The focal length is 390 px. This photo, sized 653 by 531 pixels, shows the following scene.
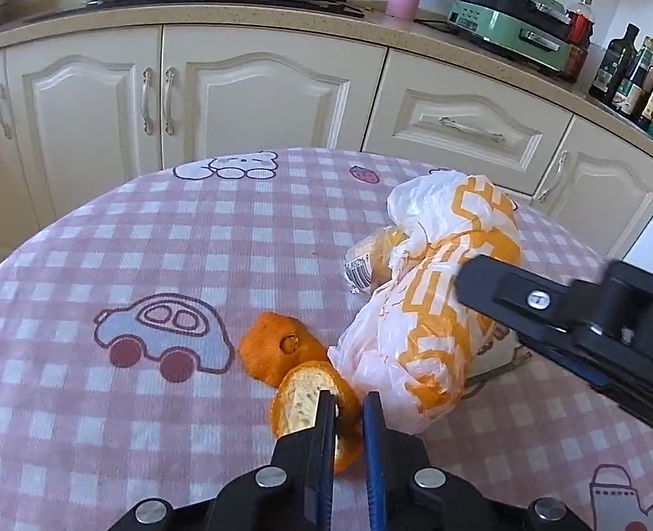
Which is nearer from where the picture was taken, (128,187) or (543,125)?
(128,187)

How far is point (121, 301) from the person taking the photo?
17.2 cm

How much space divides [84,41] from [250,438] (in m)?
0.789

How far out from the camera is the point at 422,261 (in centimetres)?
15.0

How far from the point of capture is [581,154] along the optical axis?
2.286ft

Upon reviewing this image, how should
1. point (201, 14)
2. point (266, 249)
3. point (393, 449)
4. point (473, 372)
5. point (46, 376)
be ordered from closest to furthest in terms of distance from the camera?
point (393, 449) < point (46, 376) < point (473, 372) < point (266, 249) < point (201, 14)

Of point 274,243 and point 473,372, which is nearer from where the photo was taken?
point 473,372

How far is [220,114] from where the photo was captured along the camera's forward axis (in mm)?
684

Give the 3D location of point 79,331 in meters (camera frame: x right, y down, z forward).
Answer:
(-0.116, 0.028, 0.154)

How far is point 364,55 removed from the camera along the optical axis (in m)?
0.607

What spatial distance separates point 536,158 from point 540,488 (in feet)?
2.480

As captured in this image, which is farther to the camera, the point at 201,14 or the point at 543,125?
the point at 543,125

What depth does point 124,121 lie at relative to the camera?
0.678m

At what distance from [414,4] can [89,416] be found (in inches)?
43.50

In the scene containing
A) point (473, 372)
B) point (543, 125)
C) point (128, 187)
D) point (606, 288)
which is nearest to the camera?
point (606, 288)

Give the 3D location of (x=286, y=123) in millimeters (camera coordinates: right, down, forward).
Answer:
(-76, -269, 700)

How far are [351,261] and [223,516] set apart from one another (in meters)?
0.142

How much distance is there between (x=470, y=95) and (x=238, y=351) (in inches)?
26.43

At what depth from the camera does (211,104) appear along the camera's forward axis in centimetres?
66.8

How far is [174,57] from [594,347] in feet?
2.448

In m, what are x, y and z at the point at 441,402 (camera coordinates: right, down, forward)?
(0.037, 0.044, 0.117)

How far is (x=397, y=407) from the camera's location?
0.392ft

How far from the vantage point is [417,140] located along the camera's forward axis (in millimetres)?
717
